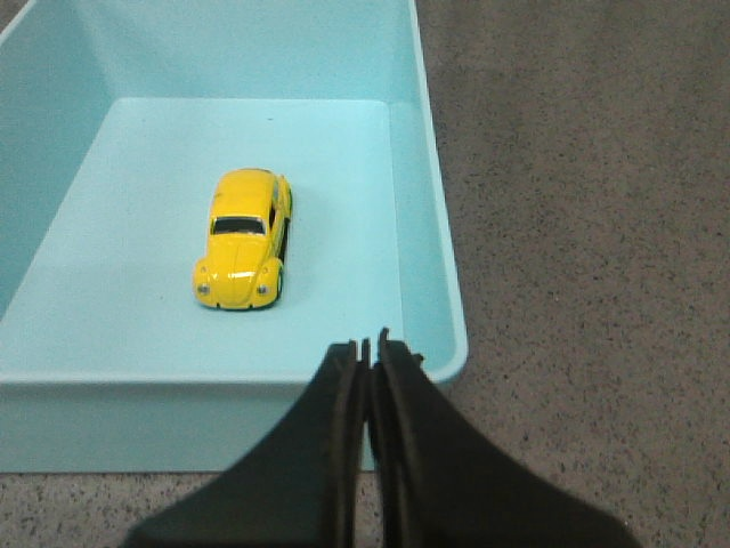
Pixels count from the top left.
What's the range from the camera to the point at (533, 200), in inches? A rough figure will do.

roughly 15 in

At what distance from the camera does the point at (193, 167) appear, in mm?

roughly 402 mm

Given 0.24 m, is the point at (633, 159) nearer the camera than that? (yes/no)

no

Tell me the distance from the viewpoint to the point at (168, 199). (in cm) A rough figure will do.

roughly 38 cm

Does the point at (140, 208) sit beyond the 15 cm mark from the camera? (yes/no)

yes

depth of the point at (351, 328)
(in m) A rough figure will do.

roughly 0.31 m

